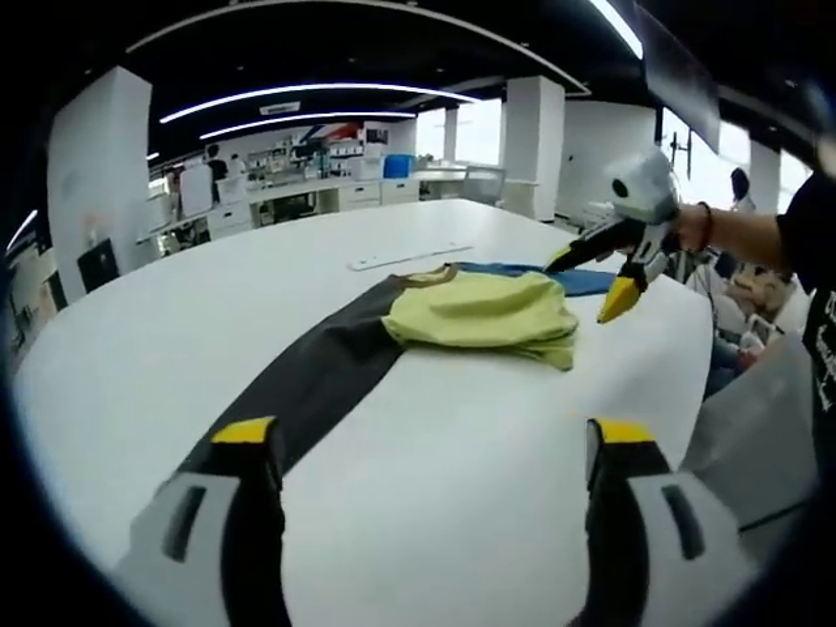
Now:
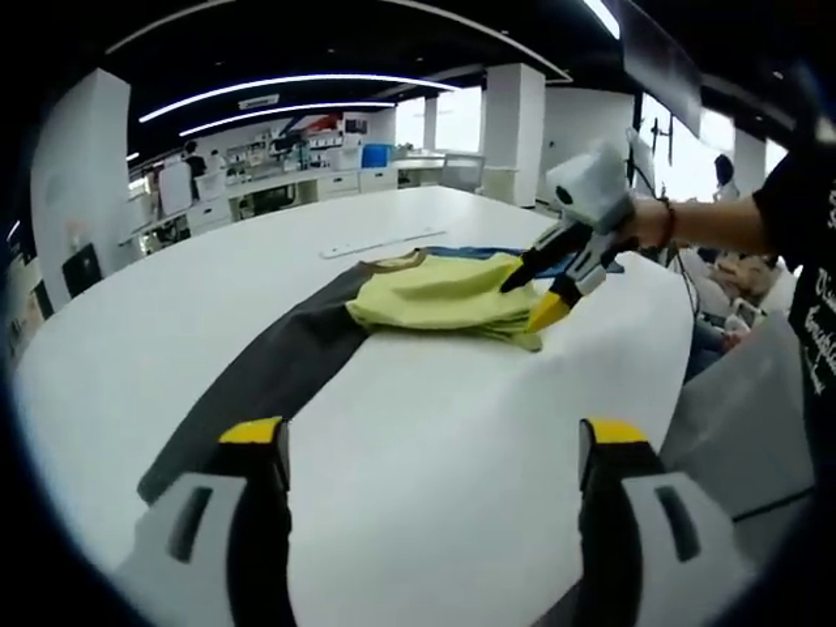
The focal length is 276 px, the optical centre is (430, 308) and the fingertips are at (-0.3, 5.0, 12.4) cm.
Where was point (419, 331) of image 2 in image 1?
[454, 349]
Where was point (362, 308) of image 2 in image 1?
[398, 324]
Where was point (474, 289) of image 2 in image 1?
[509, 307]
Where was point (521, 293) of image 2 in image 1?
[555, 312]
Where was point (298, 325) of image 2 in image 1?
[332, 339]
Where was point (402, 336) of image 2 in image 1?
[437, 353]
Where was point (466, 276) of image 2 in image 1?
[502, 294]
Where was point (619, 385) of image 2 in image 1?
[644, 404]
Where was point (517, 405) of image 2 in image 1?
[550, 423]
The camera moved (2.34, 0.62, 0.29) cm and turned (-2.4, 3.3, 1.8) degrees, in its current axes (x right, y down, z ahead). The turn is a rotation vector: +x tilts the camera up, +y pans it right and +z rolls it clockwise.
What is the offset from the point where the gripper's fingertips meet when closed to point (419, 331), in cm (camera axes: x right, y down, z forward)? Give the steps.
Match in image 1: (454, 349)
Lens distortion: small
With the camera's turn undone = (454, 349) rotated by (2.4, -3.3, -1.8) degrees = (439, 337)
Disparity in x = 439 − 419 = 20 px
Pixels from centre = 439 − 430 = 9 px
Depth = (focal length × move right − pixels from centre × move ahead) ÷ disparity = (276 × 2.34 − 9 × 0.29) ÷ 20 = (645.84 − 2.61) ÷ 20 = 643.23 ÷ 20 = 32.2 cm
Right of the camera = (x − centre x) × depth ÷ focal length = (419 − 430) × 32.2 ÷ 276 = -1.3 cm
Down from the camera = (y − centre y) × depth ÷ focal length = (331 − 308) × 32.2 ÷ 276 = 2.7 cm
Offset = (right, down, depth) − fingertips = (-1.3, 2.7, 32.2) − (-0.3, 5.0, 12.4) = (-1.0, -2.3, 19.8) cm
Would the fingertips close on that exact spot? no
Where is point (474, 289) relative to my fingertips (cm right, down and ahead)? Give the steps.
Match in image 1: (509, 307)
Lens distortion: small
With the camera's turn undone = (509, 307) rotated by (2.4, -3.3, -1.8) degrees = (492, 293)
Disparity in x = 492 − 474 = 18 px
Pixels from centre = 492 − 430 = 62 px
Depth = (focal length × move right − pixels from centre × move ahead) ÷ disparity = (276 × 2.34 − 62 × 0.29) ÷ 18 = (645.84 − 17.98) ÷ 18 = 627.86 ÷ 18 = 34.9 cm
Right of the camera ≈ 5.7 cm
Down from the camera ≈ -2.5 cm
Offset = (right, down, depth) − fingertips = (5.7, -2.5, 34.9) − (-0.3, 5.0, 12.4) = (6.0, -7.5, 22.5) cm
Would the fingertips close on that exact spot? no
